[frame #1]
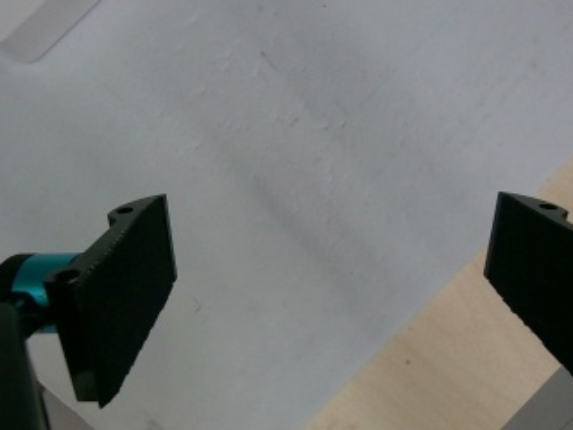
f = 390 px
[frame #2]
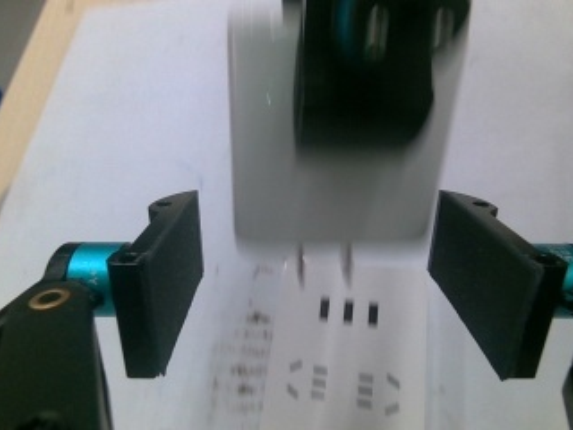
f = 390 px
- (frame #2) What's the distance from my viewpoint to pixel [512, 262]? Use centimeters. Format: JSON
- {"estimate_cm": 7.9}
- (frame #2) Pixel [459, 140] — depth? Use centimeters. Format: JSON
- {"estimate_cm": 27.5}
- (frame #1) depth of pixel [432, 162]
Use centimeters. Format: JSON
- {"estimate_cm": 24.7}
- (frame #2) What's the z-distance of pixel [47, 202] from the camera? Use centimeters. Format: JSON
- {"estimate_cm": 34.5}
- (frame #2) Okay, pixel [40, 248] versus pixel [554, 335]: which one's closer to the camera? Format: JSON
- {"estimate": "pixel [554, 335]"}
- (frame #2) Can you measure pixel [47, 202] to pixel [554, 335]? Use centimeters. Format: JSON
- {"estimate_cm": 39.6}
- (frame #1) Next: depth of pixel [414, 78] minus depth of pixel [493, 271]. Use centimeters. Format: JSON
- {"estimate_cm": 13.8}
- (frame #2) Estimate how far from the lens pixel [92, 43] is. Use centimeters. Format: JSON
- {"estimate_cm": 40.9}
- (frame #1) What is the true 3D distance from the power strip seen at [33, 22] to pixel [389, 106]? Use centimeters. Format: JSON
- {"estimate_cm": 20.3}
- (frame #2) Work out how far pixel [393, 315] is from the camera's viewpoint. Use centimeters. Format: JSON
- {"estimate_cm": 21.7}
